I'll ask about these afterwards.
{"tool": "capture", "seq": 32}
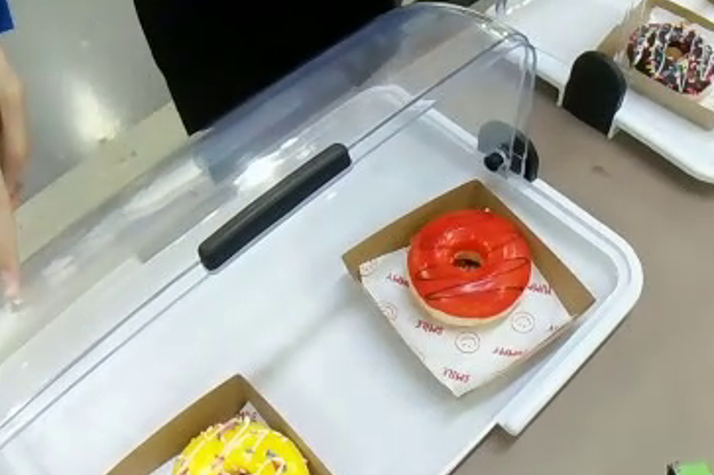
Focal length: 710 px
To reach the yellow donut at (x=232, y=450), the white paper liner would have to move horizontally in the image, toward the left.
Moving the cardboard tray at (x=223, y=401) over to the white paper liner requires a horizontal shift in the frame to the right.
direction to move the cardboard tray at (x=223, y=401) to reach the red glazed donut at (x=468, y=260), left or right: right
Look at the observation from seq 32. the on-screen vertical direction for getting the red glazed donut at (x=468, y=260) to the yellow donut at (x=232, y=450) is down
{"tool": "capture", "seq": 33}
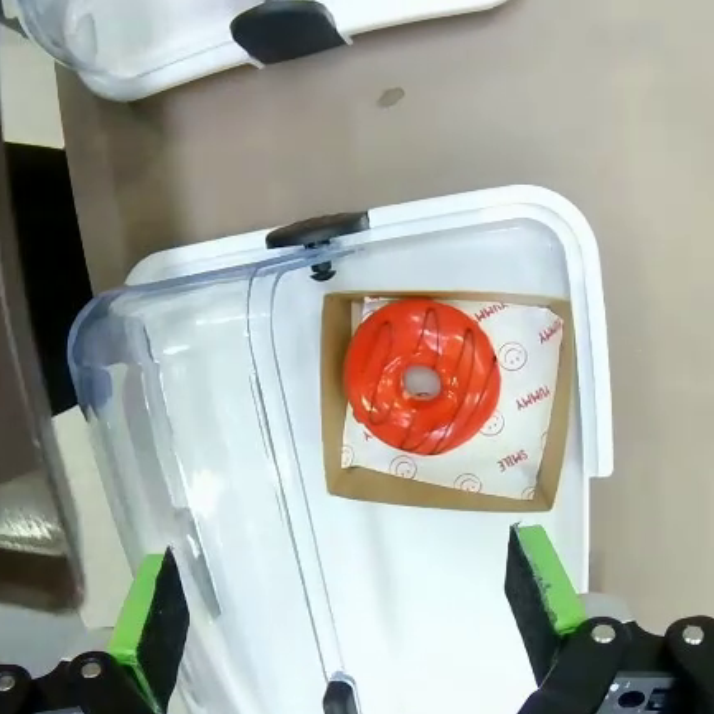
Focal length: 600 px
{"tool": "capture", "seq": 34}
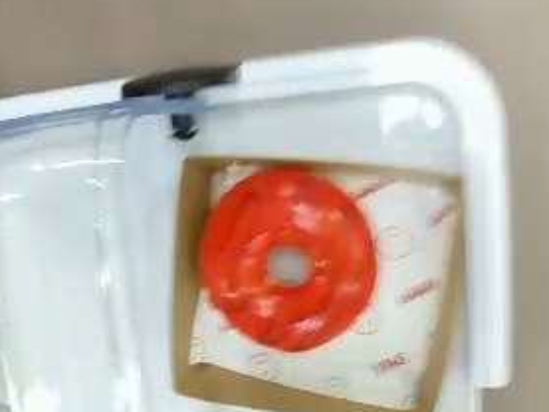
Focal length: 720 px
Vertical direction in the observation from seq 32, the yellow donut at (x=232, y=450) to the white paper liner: up.
